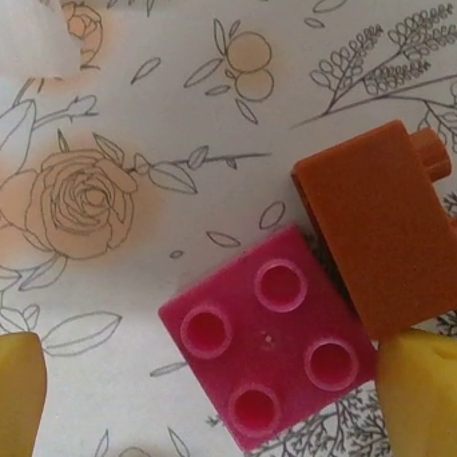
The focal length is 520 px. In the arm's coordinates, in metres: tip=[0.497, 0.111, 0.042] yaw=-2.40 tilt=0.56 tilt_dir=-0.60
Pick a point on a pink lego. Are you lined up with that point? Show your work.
Pink lego: pixel (270, 338)
Going straight down, the gripper lands at: (211, 354)
Offset right in the picture ≈ 0.011 m
Offset up in the picture ≈ 0.003 m
Picture right, in the arm's axes = (cos(yaw), sin(yaw)) = (cos(-2.40), sin(-2.40)) = (-0.737, -0.675)
Picture up, in the arm's axes = (-sin(yaw), cos(yaw)) = (0.675, -0.737)
Move = offset right * picture right + offset up * picture up = 0.011 * (-0.737, -0.675) + 0.003 * (0.675, -0.737) = (-0.006, -0.010) m
Target = tip + move = (0.497, 0.111) + (-0.006, -0.010) = (0.491, 0.101) m
Length of the move = sqrt((-0.006)^2 + (-0.010)^2) = 0.012 m
Lined up (within 0.02 m)? 0.012 < 0.02, so yes
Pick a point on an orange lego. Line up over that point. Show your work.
Orange lego: pixel (406, 258)
Going straight down, the gripper lands at: (211, 354)
Offset right in the picture ≈ 0.032 m
Offset up in the picture ≈ 0.018 m
Picture right, in the arm's axes = (cos(yaw), sin(yaw)) = (cos(-2.40), sin(-2.40)) = (-0.737, -0.675)
Picture up, in the arm's axes = (-sin(yaw), cos(yaw)) = (0.675, -0.737)
Move = offset right * picture right + offset up * picture up = 0.032 * (-0.737, -0.675) + 0.018 * (0.675, -0.737) = (-0.011, -0.035) m
Target = tip + move = (0.497, 0.111) + (-0.011, -0.035) = (0.486, 0.076) m
Length of the move = sqrt((-0.011)^2 + (-0.035)^2) = 0.037 m
Lined up before the move (within 0.02 m)? 0.037 >= 0.02, so no
